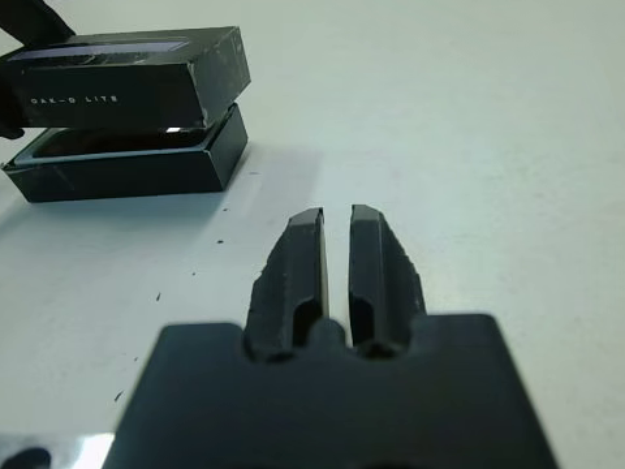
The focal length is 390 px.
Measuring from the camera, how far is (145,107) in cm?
19.3

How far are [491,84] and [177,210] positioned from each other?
21.4 cm

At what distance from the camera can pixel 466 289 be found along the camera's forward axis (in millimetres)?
144

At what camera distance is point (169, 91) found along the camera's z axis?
0.185 metres

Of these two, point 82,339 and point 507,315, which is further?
point 82,339

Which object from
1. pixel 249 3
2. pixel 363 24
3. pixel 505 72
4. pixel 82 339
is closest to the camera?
pixel 82 339

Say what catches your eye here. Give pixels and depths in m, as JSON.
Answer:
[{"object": "lid", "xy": [123, 78], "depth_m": 0.186}, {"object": "box", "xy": [129, 167], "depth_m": 0.218}]

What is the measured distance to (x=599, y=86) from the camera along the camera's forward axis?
0.226 metres

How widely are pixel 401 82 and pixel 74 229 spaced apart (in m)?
0.227

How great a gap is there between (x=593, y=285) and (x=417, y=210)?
76 millimetres

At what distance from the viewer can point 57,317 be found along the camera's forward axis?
0.580 feet

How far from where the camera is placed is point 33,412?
0.147 metres

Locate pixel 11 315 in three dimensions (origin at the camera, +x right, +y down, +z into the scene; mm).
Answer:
(-137, 37, 183)

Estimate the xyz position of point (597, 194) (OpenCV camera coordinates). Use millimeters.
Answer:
(128, -18, 165)

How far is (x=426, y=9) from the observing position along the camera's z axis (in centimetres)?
36.9

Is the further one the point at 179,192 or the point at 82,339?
the point at 179,192

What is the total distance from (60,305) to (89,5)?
2.035 ft

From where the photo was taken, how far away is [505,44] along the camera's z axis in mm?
286
